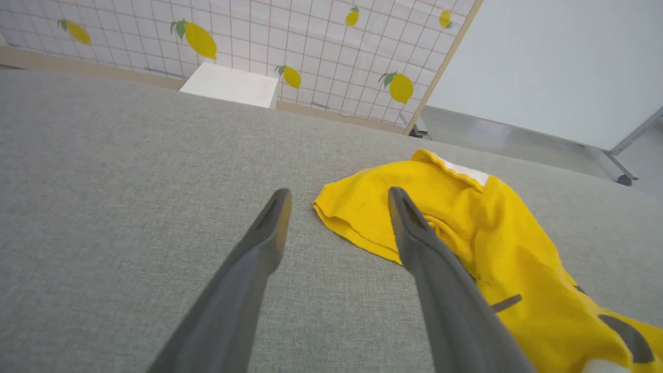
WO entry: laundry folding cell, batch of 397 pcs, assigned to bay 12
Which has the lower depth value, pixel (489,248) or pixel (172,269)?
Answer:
Pixel (172,269), it seems.
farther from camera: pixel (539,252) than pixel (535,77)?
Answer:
no
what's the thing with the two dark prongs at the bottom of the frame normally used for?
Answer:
It's a gripper, used for grasping and picking up objects.
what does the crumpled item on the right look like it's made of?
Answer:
Soft fabric
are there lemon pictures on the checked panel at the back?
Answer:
Yes, several lemons.
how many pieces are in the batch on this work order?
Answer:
The batch is 397 pcs.
